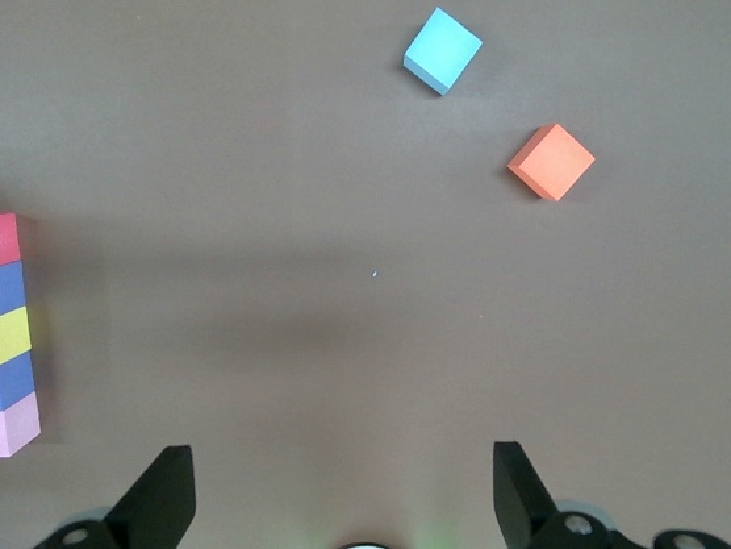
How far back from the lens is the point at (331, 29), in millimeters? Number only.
587
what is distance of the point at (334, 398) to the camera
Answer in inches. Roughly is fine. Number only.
27
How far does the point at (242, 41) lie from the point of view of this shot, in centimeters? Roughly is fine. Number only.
59
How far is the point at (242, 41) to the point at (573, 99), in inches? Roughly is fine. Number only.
16
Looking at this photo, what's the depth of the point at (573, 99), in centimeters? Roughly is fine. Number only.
59
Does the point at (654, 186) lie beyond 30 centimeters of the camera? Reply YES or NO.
YES
